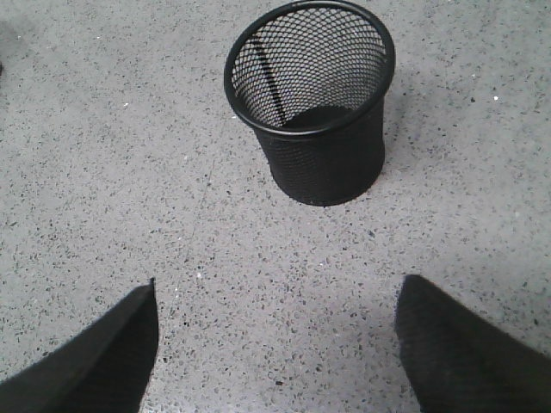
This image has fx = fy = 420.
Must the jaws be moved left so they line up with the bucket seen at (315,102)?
No.

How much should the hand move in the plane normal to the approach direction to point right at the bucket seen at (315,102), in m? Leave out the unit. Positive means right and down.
[0.029, -0.028]

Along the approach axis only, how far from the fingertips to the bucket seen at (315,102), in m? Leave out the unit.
0.214

